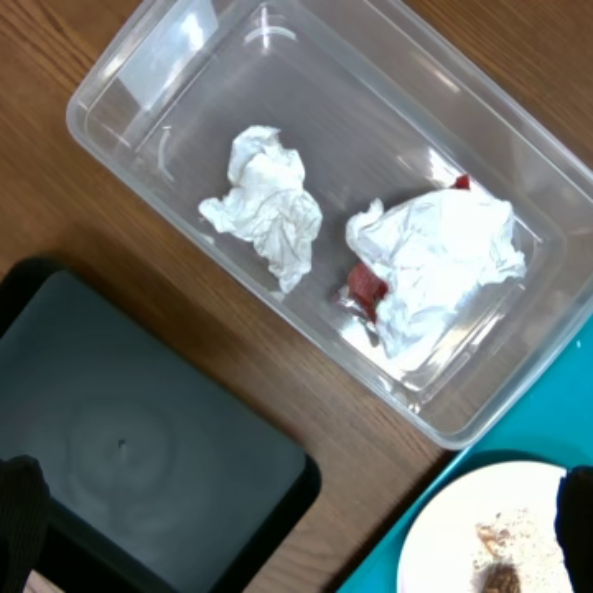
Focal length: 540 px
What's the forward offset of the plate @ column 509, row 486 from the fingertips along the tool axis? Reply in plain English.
It's 0.239 m.
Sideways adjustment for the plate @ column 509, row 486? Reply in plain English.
For the plate @ column 509, row 486: 0.160 m right.
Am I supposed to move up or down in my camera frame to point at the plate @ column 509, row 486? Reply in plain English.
Should be down.
